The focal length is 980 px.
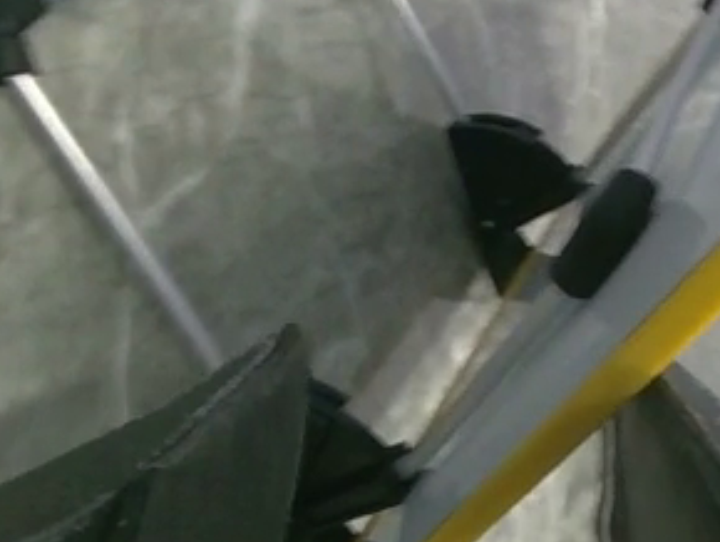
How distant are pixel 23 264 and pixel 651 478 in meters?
0.152

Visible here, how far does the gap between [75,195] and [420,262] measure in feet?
0.456

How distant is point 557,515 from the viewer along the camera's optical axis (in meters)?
0.393

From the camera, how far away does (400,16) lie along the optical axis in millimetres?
354

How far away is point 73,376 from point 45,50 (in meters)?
0.075

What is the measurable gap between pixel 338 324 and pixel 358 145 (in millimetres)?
62

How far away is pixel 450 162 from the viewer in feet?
1.204

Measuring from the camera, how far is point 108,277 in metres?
0.238

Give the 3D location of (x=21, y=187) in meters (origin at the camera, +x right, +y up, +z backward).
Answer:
(-0.073, 0.018, -0.223)

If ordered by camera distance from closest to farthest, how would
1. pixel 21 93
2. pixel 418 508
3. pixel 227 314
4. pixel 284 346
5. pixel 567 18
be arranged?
1. pixel 284 346
2. pixel 418 508
3. pixel 21 93
4. pixel 227 314
5. pixel 567 18

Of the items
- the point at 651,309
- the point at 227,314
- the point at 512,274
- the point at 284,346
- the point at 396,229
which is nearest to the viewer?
the point at 651,309

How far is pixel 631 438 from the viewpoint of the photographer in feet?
0.434

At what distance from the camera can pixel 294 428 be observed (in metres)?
0.144

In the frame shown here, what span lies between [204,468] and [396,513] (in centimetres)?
11.0

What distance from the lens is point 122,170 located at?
245 millimetres

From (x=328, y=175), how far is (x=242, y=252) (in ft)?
0.158

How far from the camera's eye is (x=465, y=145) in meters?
0.354

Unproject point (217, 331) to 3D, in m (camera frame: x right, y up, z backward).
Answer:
(-0.036, -0.016, -0.262)

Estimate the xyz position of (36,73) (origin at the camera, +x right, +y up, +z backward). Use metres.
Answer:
(-0.070, 0.044, -0.223)

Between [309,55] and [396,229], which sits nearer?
[309,55]

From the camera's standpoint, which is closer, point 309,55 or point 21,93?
point 21,93

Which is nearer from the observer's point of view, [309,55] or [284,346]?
[284,346]

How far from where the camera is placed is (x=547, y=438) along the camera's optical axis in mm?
134
